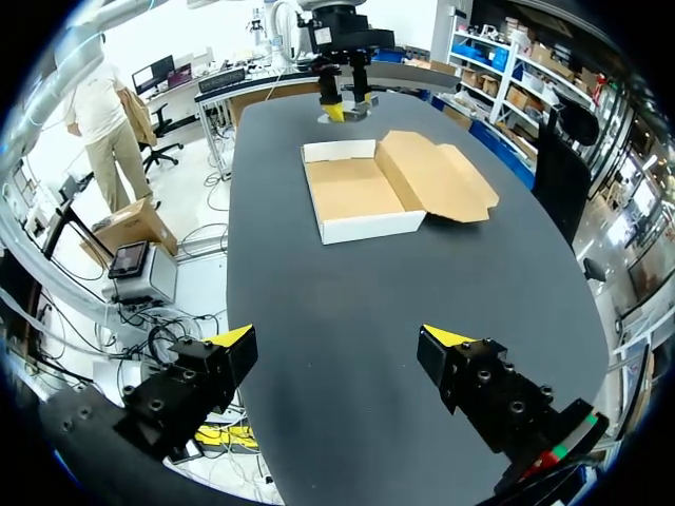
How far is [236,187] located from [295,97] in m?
0.529

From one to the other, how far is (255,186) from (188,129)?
332.7cm

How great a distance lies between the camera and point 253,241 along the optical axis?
0.285 meters

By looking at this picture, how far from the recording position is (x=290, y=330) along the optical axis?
0.734 ft

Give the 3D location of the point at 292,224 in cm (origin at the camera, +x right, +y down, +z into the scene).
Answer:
(-6.6, -4.1, 30.4)

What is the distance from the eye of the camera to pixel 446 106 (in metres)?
1.678

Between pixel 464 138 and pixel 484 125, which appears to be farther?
pixel 484 125

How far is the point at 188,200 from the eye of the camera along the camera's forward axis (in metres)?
1.418

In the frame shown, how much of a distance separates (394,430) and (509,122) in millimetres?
3406

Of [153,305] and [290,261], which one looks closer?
[290,261]

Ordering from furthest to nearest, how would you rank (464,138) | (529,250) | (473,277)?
1. (464,138)
2. (529,250)
3. (473,277)

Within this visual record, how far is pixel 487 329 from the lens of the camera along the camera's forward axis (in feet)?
0.739

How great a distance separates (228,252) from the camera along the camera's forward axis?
0.902 ft

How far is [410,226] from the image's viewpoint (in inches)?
11.62

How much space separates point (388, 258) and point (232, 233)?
0.220 meters

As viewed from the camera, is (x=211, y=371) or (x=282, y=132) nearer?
(x=211, y=371)

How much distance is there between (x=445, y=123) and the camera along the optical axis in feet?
1.890

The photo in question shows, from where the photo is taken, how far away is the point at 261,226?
0.301 metres

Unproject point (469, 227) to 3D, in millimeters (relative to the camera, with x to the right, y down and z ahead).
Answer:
(214, -43, 319)

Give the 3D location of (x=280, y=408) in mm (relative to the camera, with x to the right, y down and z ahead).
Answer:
(-60, 154, 176)

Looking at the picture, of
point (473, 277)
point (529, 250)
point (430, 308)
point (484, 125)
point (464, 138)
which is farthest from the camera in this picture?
point (484, 125)

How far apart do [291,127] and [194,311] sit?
906mm

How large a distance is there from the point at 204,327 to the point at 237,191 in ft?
2.595
